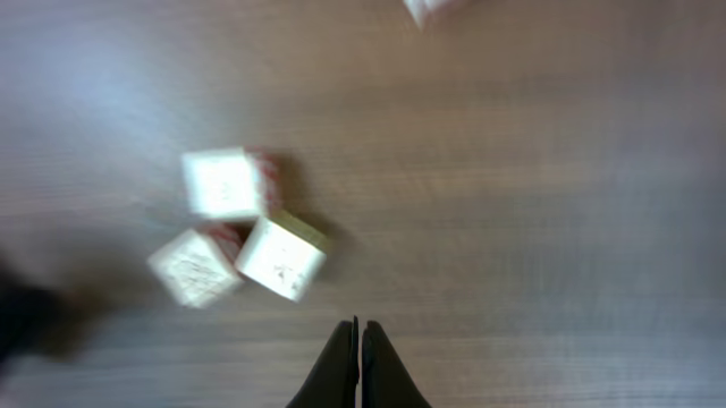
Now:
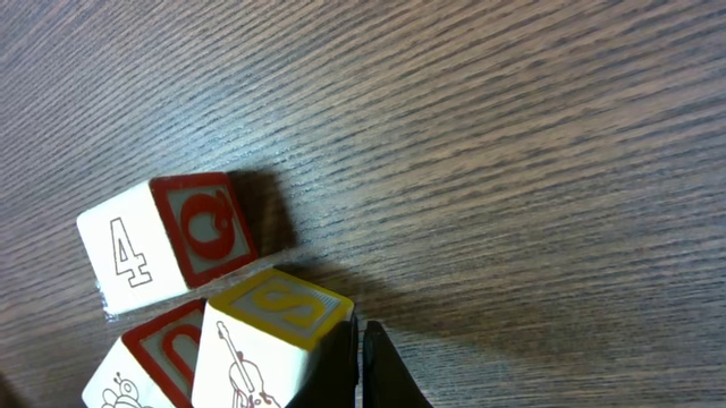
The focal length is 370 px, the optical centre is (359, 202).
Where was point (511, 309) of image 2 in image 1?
[402, 248]
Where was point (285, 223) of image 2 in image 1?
[298, 186]
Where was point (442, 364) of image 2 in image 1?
[365, 270]
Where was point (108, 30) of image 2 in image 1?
[205, 38]
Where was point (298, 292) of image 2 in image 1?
[303, 224]
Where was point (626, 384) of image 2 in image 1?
[440, 285]
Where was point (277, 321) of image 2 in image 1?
[302, 233]
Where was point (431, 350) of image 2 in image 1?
[361, 263]
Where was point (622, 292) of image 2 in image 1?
[447, 246]
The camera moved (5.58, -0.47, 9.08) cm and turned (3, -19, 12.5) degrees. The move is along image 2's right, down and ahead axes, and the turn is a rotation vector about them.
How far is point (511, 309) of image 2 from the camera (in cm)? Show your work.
Match in image 1: (402, 248)
Lens distortion: small
Corrected for the turn = (402, 248) rotated by (-3, 19, -12.5) degrees = (549, 248)
Shift in y = 248 − 309 = -61 px
Pixels from centre = 248 − 202 = 46 px
Depth = (focal length × move down − pixels from centre × move ahead) ÷ shift = (370 × (-0.47) − 46 × 9.08) ÷ (-61) = (-173.9 − 417.68) ÷ (-61) = -591.58 ÷ (-61) = 9.7 cm
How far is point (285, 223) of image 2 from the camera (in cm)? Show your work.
Match in image 1: (298, 186)
Lens distortion: small
Corrected for the turn = (298, 186) rotated by (-3, 19, -12.5) degrees = (421, 206)
Shift in x = 421 − 285 = 136 px
Pixels from centre = 421 − 359 = 62 px
Depth = (focal length × move right − pixels from centre × move ahead) ÷ shift = (370 × 5.58 − 62 × 9.08) ÷ 136 = (2064.6 − 562.96) ÷ 136 = 1501.64 ÷ 136 = 11.0 cm
